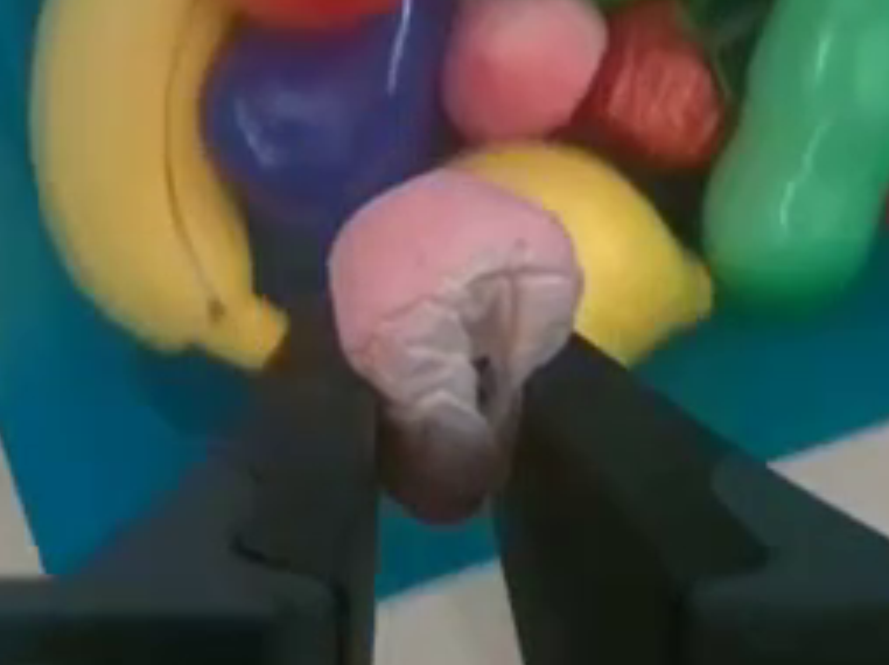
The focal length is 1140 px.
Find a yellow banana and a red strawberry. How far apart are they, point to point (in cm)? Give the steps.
Yellow banana: pixel (145, 218), depth ≈ 18.4 cm
Red strawberry: pixel (649, 113), depth ≈ 19.4 cm
Difference across the image ≈ 8.6 cm
Depth difference = 19.4 - 18.4 = 1.0 cm
Total distance = √(difference across the image² + depth difference²) = √(8.6² + 1.0²) = 8.7 cm
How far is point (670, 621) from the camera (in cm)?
6.4
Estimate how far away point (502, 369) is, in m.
0.092
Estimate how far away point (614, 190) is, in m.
0.181
